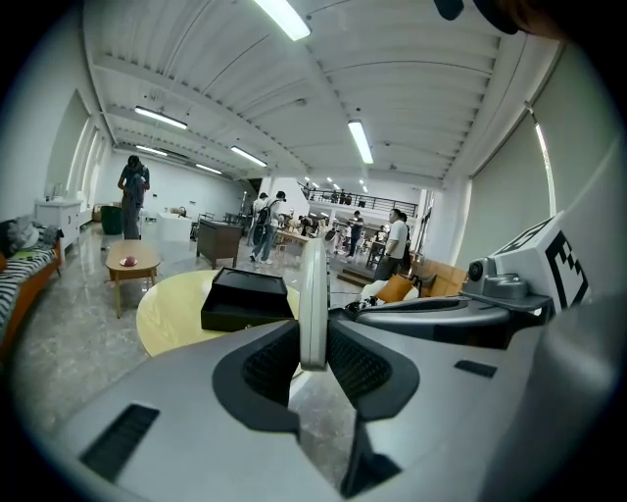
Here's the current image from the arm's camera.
distance from camera to the slim white remote control seen at (312, 299) in m? Roughly is fine. 0.1 metres.
Is the point at (399, 137) in excess of 4 metres from the lens? Answer yes or no. No.
depth of the black box container seen at (245, 299)
Measure in m. Roughly is fine. 0.5 metres.
Is the point at (273, 133) further back in the scene than the point at (202, 207)? Answer yes or no. No.
Report the depth value at the point at (297, 195). Measure in m. Roughly is fine. 5.2 metres.
